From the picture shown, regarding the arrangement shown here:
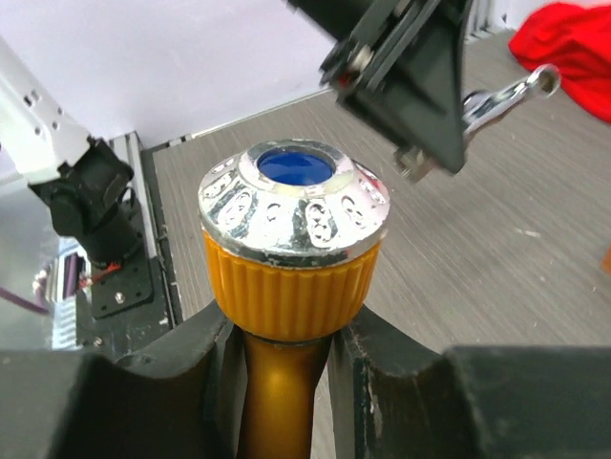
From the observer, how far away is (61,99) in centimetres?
66.6

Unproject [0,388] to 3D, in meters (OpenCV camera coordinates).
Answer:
(-0.024, 0.012, 0.031)

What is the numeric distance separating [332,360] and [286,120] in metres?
0.622

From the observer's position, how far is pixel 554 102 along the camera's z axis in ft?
1.959

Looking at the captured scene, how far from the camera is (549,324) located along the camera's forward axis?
0.365m

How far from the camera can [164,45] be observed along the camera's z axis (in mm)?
671

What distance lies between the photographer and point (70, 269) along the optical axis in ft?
1.676

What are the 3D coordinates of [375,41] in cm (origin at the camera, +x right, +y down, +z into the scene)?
(3.7, -9.9, 22.0)

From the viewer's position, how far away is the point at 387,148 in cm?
58.6

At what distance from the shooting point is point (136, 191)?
24.04 inches

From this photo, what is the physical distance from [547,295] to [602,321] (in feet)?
0.150

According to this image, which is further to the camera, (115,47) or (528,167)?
(115,47)

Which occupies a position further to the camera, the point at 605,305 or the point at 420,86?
the point at 605,305

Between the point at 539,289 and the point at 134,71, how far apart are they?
663mm

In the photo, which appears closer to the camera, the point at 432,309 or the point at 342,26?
the point at 342,26

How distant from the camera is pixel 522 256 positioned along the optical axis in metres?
0.421

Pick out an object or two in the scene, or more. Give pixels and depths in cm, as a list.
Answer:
- orange-yellow faucet (293, 258): 7.3 cm

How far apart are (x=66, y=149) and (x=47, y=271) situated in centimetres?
20.7
